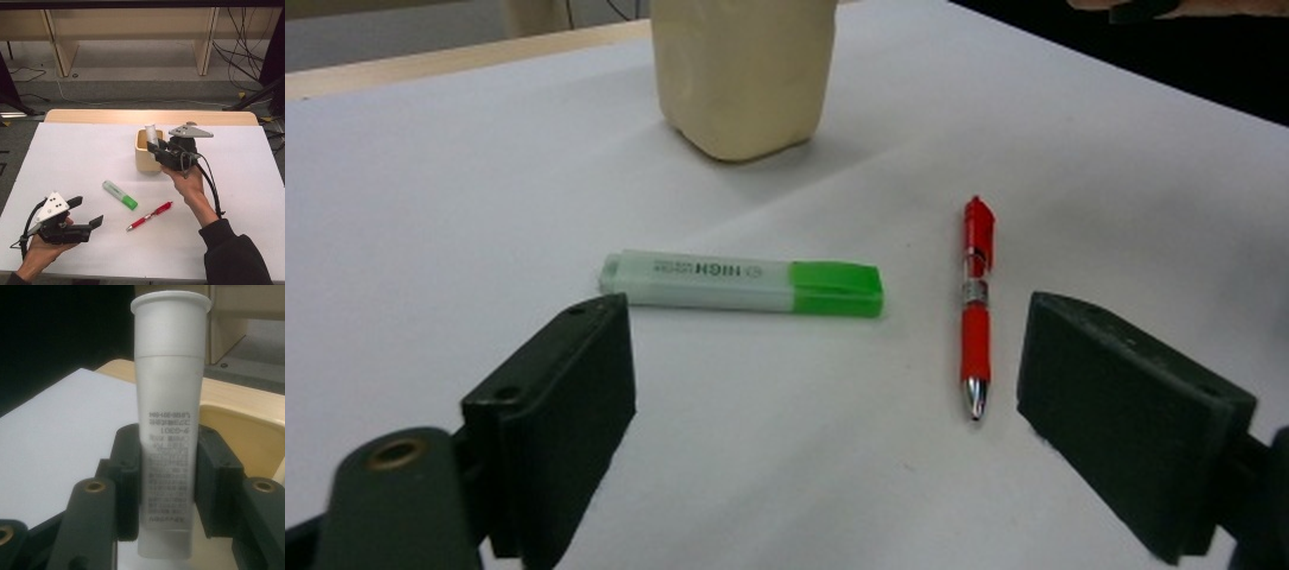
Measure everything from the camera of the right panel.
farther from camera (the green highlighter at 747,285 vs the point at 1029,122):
point at 1029,122
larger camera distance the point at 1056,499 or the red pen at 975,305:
red pen at 975,305
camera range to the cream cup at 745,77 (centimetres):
26.1
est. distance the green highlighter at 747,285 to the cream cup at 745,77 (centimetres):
11.4
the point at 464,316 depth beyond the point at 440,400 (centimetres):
2.7
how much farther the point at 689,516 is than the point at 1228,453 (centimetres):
9.8
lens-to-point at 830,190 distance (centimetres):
29.9
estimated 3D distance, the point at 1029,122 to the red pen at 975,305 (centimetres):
23.5
